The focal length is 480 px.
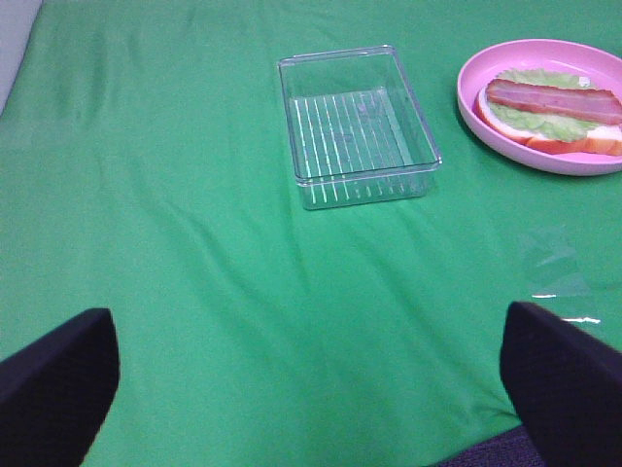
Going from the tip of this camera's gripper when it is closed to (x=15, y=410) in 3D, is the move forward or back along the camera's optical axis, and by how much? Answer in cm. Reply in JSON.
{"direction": "back", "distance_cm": 4.0}

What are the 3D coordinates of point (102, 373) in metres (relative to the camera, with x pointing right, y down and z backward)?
(-0.047, 0.037, -0.111)

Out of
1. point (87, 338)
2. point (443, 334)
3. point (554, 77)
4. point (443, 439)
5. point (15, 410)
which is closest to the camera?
point (15, 410)

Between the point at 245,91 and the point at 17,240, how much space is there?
288 millimetres

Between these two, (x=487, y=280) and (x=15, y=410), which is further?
(x=487, y=280)

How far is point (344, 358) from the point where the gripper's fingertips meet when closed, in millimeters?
258

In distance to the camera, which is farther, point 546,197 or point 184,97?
point 184,97

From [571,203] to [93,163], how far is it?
1.565 feet

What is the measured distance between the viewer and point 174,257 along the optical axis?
43.0 cm

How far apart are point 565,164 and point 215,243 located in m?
0.330

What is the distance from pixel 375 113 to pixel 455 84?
110 millimetres

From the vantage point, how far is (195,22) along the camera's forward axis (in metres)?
0.679

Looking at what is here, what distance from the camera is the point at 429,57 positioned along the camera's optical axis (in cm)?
60.4

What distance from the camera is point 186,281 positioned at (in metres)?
0.413

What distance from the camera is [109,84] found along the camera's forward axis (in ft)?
1.950

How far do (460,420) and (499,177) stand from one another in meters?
0.242

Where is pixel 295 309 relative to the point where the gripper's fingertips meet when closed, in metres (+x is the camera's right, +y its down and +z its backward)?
(-0.011, 0.048, -0.271)

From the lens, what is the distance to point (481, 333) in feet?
1.226

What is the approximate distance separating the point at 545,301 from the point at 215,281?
272 mm

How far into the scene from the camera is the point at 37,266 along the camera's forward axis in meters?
0.430

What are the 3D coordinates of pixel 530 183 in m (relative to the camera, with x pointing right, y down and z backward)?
(0.214, -0.028, -0.469)

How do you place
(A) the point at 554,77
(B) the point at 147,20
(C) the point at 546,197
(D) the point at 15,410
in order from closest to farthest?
(D) the point at 15,410, (C) the point at 546,197, (A) the point at 554,77, (B) the point at 147,20

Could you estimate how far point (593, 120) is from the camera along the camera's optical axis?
1.586ft

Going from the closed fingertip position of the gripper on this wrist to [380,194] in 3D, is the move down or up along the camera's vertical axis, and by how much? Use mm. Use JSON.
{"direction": "up", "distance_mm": 49}

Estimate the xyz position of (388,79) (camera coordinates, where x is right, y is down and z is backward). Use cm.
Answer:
(9.1, -15.2, -55.2)

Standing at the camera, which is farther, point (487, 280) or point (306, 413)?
point (487, 280)

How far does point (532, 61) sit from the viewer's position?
0.575 m
